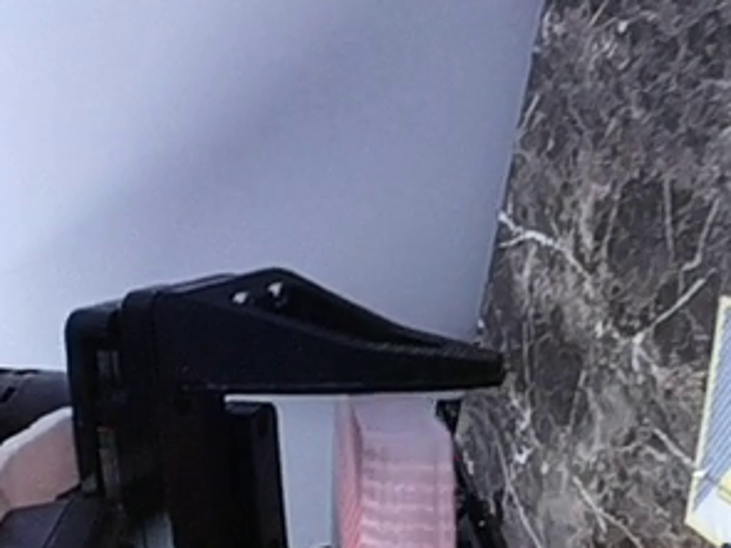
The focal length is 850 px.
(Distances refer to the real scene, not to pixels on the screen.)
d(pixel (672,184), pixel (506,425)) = 0.242 m
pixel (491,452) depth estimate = 0.582 m
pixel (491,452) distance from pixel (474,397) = 0.058 m
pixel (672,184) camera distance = 0.368 m
